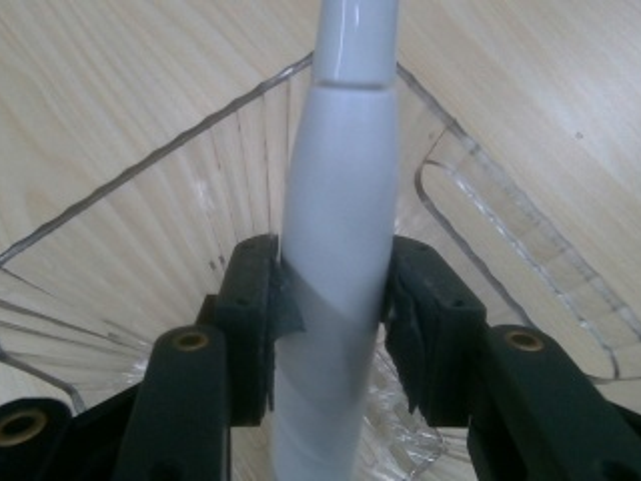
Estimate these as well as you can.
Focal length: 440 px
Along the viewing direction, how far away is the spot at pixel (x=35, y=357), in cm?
16.8 centimeters

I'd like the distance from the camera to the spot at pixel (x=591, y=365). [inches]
7.4 inches

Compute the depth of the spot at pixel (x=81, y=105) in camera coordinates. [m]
0.206 meters

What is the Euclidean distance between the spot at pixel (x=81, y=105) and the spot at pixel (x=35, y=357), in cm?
12.1 centimeters

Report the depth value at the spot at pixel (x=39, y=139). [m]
0.198 meters

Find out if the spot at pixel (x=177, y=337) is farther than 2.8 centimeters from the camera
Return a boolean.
true

